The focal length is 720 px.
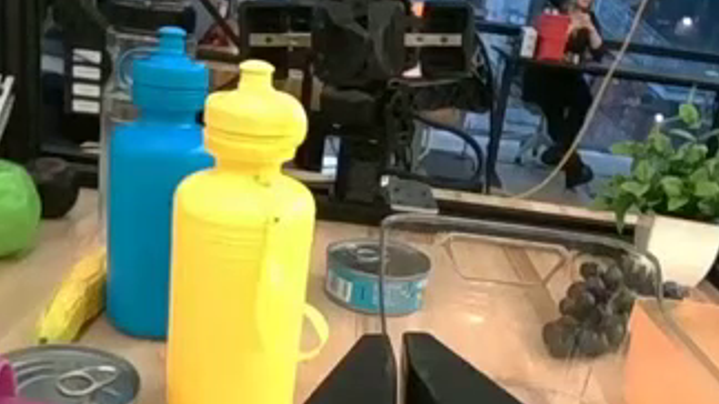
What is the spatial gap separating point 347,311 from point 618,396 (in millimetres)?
202

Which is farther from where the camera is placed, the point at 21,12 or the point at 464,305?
the point at 21,12

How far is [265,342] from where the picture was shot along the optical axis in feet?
1.188

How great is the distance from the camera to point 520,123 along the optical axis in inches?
143.21

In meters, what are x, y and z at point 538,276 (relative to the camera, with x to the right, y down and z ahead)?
(0.168, 0.071, 0.684)

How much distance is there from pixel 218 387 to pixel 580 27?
3426mm

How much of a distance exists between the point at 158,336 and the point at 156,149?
0.126 m

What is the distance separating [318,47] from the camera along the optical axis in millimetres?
559

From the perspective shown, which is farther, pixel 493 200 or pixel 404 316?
pixel 493 200

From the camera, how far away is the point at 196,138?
44.9 cm

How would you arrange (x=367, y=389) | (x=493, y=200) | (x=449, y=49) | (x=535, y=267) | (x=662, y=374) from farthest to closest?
(x=493, y=200)
(x=535, y=267)
(x=449, y=49)
(x=662, y=374)
(x=367, y=389)

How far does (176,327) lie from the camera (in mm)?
373

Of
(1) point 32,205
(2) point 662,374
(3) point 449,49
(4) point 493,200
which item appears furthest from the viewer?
(4) point 493,200

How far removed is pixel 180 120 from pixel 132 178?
0.046 meters

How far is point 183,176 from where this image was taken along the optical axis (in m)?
0.442

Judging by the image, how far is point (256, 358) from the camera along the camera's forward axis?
0.365 metres

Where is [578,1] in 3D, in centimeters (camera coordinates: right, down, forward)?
(105.2, -96.3, 357.0)

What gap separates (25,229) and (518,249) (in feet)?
1.528

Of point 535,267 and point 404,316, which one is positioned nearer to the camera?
point 404,316

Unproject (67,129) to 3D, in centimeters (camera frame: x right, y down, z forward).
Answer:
(-31.5, -7.7, 77.7)

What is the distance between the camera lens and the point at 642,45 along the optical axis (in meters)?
3.992

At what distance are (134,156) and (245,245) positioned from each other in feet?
0.439

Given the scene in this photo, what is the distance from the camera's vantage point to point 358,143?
2.432ft
